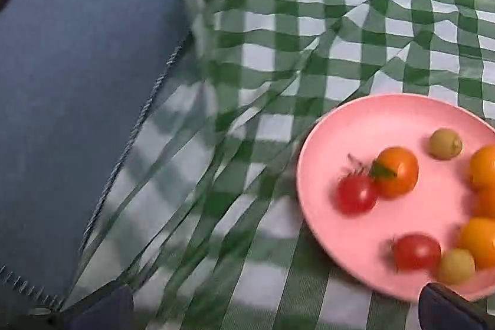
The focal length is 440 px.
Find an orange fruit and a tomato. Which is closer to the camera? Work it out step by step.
Orange fruit: at (482, 237), depth ≈ 28.7 cm
Tomato: at (393, 170), depth ≈ 31.6 cm
Depths: 28.7 < 31.6
Closer: orange fruit
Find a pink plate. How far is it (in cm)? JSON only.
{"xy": [364, 127], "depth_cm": 37.3}
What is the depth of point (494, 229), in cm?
28.8
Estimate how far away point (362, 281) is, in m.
0.30
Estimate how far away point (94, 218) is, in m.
0.28
